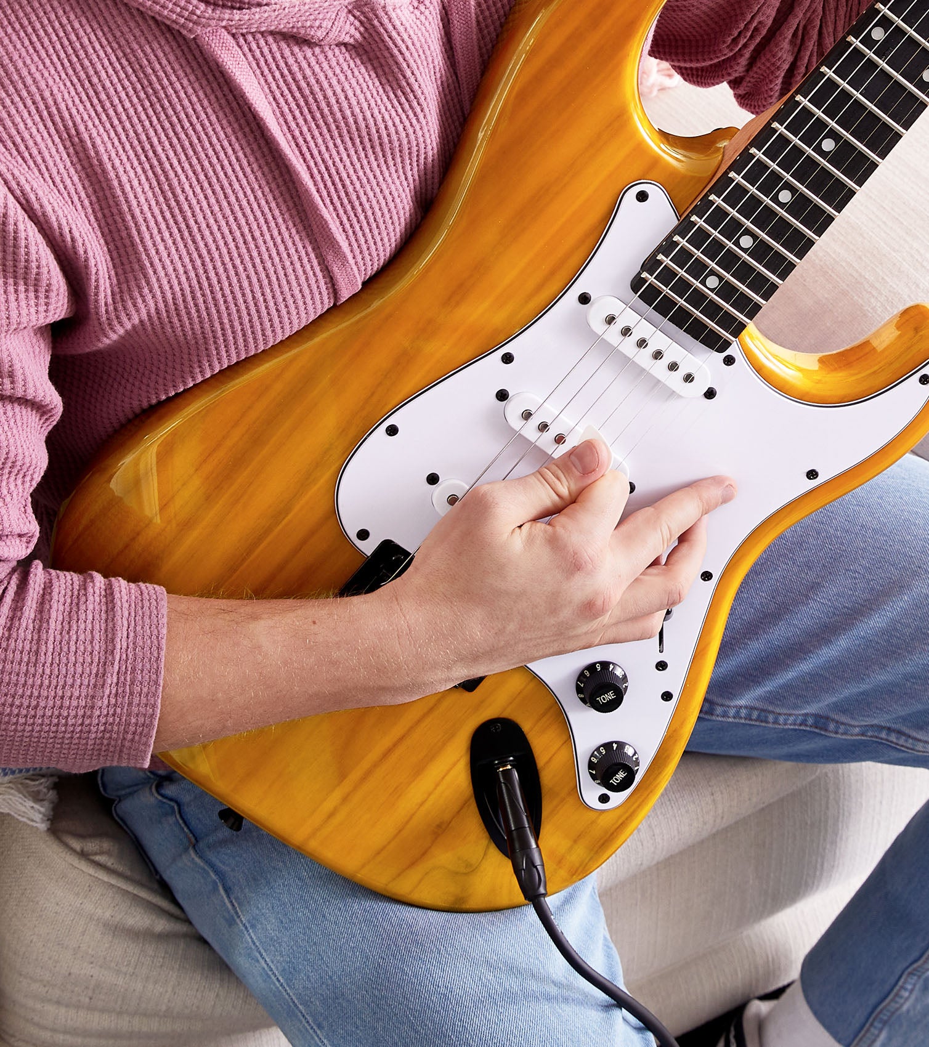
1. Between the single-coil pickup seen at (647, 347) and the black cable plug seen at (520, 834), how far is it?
26.3 cm.
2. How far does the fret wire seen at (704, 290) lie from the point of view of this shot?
66.1 cm.
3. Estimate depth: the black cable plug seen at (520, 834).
68.6 cm.
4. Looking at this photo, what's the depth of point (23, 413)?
61.0 cm.
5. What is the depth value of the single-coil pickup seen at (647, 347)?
67.2 cm.
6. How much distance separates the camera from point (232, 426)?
66.9 cm.
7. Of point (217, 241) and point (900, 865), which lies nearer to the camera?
Point (217, 241).
